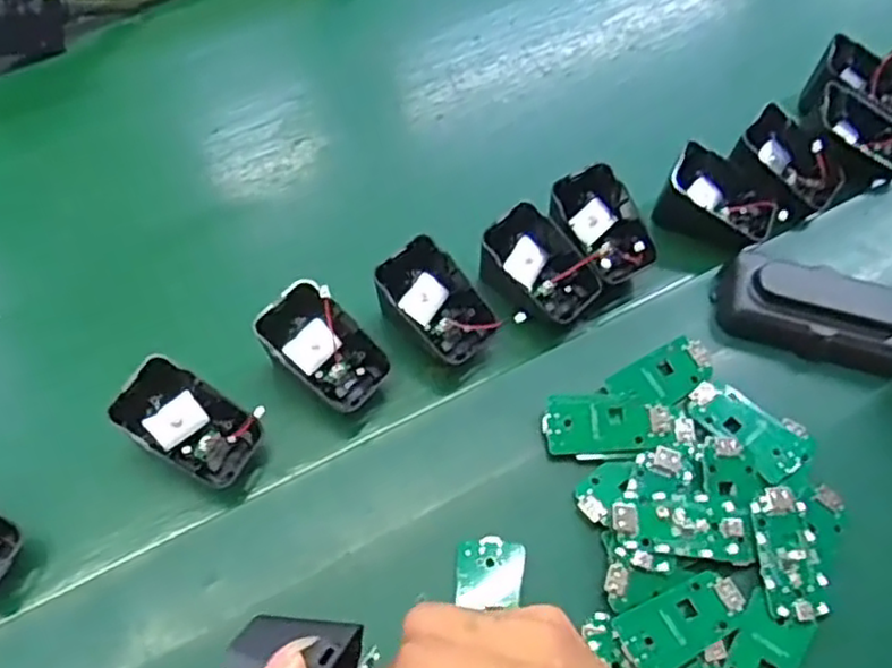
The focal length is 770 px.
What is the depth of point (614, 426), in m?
0.40
